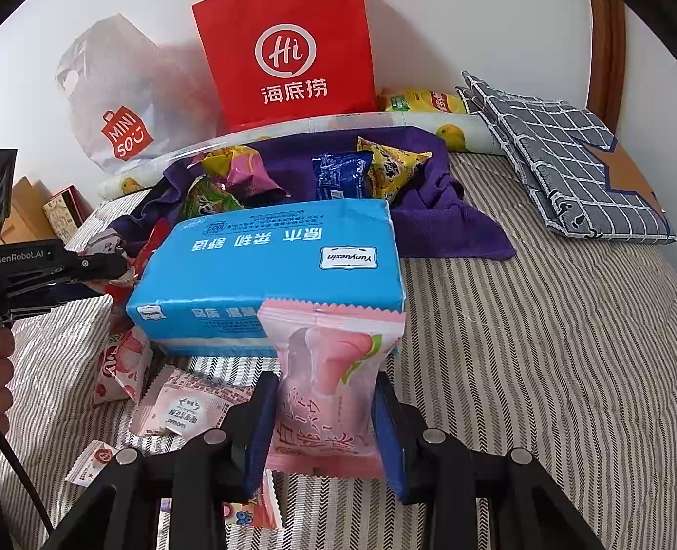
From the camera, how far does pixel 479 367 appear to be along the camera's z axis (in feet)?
0.52

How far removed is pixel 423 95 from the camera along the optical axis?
41.8cm

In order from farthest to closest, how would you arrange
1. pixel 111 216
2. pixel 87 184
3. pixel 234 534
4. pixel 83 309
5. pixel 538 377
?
pixel 87 184 > pixel 111 216 > pixel 83 309 > pixel 538 377 > pixel 234 534

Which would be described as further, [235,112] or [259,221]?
[235,112]

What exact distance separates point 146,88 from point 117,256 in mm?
319

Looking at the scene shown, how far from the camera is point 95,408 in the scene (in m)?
0.15

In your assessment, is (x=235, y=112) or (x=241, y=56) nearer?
(x=241, y=56)

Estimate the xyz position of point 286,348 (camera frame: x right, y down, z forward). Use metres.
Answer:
(-0.019, 0.026, 0.104)

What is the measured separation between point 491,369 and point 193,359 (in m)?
0.19

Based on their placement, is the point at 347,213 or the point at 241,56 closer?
the point at 347,213

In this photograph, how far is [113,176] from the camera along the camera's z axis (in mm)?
406

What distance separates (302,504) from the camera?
0.11m

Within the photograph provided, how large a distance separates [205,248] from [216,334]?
0.05m

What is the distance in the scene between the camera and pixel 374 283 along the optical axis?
13.5 centimetres

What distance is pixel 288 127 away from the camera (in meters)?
0.36

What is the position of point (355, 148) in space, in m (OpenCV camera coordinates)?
(0.023, -0.162, 0.358)

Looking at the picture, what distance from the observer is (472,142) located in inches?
13.78

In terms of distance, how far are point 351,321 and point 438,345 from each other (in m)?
0.09

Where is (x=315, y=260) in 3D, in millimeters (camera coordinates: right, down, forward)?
(-11, -7, 147)

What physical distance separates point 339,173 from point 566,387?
230mm

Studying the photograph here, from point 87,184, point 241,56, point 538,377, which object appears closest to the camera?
point 538,377

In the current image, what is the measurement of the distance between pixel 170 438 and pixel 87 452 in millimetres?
59

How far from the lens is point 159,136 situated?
0.38 meters
